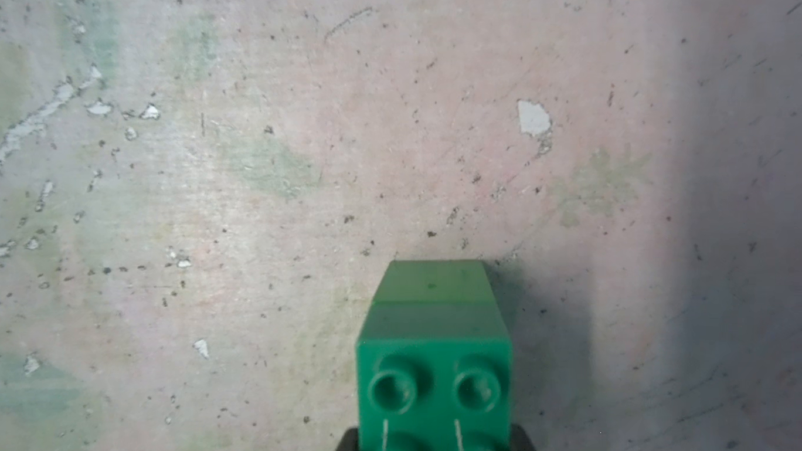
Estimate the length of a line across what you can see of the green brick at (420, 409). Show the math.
Real span: about 3.1 cm
Endpoints: (359, 409), (510, 409)
Span in the image = 510 - 359 = 151 px
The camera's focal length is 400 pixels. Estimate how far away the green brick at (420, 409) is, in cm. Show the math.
Distance from the camera = focal length * real span / span in the image = 400 * 3.1 / 151 = 8.2 cm
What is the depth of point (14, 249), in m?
0.136
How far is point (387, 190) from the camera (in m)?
0.133
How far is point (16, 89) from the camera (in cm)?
12.7
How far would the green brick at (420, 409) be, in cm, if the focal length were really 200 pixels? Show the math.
Distance from the camera = focal length * real span / span in the image = 200 * 3.1 / 151 = 4.1 cm
